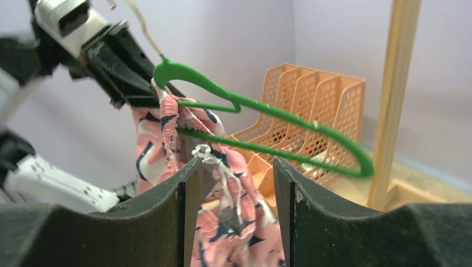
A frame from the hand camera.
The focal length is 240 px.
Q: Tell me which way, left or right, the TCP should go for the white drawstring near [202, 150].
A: Going by the photo, left.
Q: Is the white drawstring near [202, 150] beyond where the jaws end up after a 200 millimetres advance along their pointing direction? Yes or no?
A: No.
